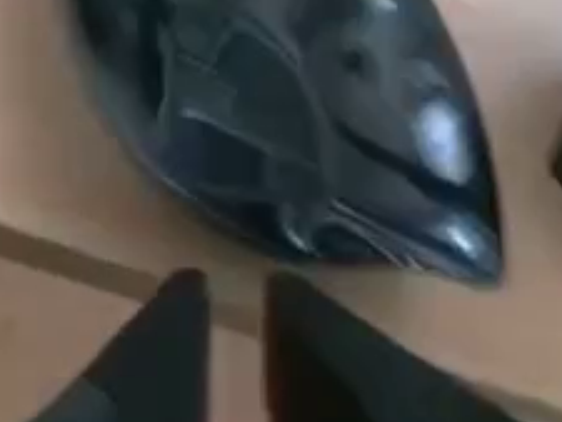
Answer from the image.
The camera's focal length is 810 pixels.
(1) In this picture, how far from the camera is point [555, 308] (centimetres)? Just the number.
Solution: 19.8
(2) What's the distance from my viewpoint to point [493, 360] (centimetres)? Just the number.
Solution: 17.8
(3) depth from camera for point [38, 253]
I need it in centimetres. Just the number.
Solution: 13.4
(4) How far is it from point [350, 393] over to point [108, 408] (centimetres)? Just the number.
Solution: 2.2
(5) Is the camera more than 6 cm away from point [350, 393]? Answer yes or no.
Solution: yes
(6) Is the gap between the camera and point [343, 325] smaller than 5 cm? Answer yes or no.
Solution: no
